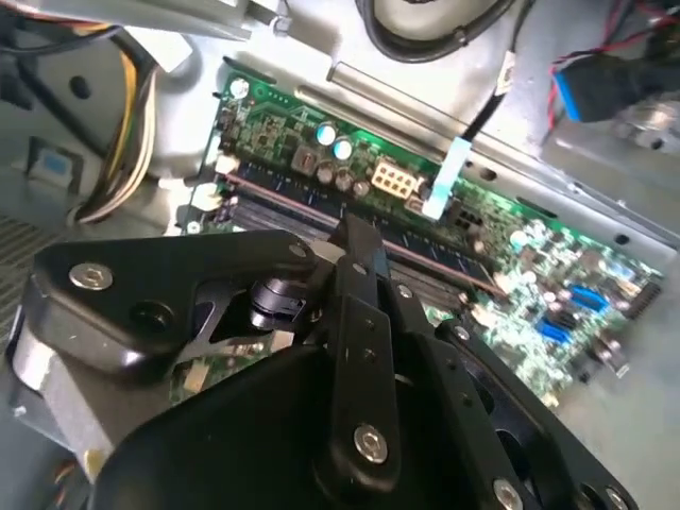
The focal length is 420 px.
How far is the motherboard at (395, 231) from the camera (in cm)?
22.1
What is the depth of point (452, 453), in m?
0.070
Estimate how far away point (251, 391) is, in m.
0.071
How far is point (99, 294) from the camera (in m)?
0.068
